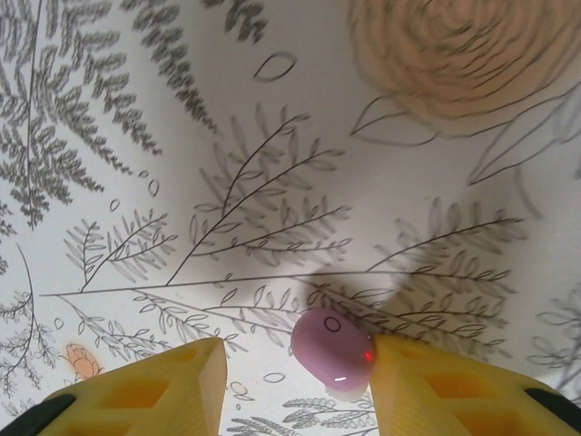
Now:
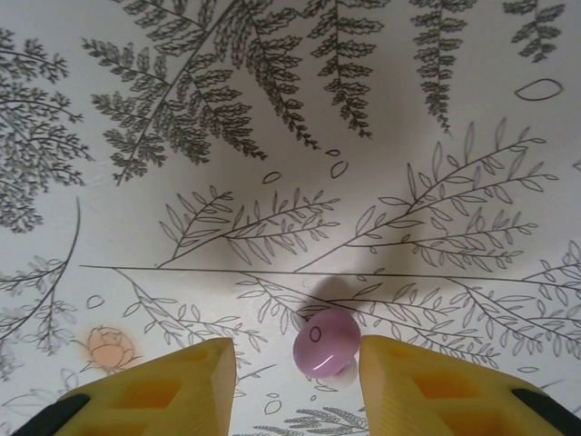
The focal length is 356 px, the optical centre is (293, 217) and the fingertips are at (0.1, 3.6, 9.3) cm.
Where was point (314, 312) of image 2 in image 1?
[198, 321]
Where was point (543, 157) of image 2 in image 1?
[316, 133]
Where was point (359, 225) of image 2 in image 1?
[192, 235]
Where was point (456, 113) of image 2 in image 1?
[214, 112]
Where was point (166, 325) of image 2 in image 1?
[107, 340]
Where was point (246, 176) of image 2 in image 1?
[99, 207]
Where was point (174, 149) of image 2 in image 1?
[50, 195]
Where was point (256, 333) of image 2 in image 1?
[167, 344]
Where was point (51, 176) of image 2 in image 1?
out of view
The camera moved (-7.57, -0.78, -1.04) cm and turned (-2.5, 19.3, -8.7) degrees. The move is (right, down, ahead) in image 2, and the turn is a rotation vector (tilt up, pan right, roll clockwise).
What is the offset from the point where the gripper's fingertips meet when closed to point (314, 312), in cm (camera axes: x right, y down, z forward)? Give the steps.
Match in image 1: (198, 321)
Lens distortion: small
Corrected for the turn = (198, 321) rotated by (2.5, -19.3, 8.7) degrees = (36, 293)
Parallax in x = 36 - 314 = -278 px
Pixels from centre = 36 - 293 = -257 px
Depth = (focal length * move right - pixels from centre * move ahead) / parallax = (356 * (-7.57) - (-257) * (-1.04)) / (-278) = (-2694.92 - 267.28) / (-278) = -2962.2 / (-278) = 10.7 cm
Right of the camera = (x - centre x) * depth / focal length = (314 - 293) * 10.7 / 356 = 0.6 cm
Down from the camera = (y - centre y) * depth / focal length = (312 - 217) * 10.7 / 356 = 2.9 cm
From the fingertips = (right, down, depth) - fingertips = (0.6, 2.9, 10.7) - (0.1, 3.6, 9.3) = (0.5, -0.7, 1.4) cm
Would closing now pinch that exact spot? maybe
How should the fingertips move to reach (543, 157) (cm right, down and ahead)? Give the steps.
Match in image 1: (316, 133)
Lens distortion: small
Corrected for the turn = (316, 133) rotated by (2.5, -19.3, 8.7) degrees = (208, 109)
Parallax in x = 208 - 543 = -335 px
Pixels from centre = 208 - 293 = -85 px
Depth = (focal length * move right - pixels from centre * move ahead) / parallax = (356 * (-7.57) - (-85) * (-1.04)) / (-335) = (-2694.92 - 88.4) / (-335) = -2783.32 / (-335) = 8.3 cm
Right of the camera = (x - centre x) * depth / focal length = (543 - 293) * 8.3 / 356 = 5.8 cm
Down from the camera = (y - centre y) * depth / focal length = (157 - 217) * 8.3 / 356 = -1.4 cm
From the fingertips = (right, down, depth) - fingertips = (5.8, -1.4, 8.3) - (0.1, 3.6, 9.3) = (5.7, -5.0, -1.0) cm
Would closing now pinch that exact spot? no
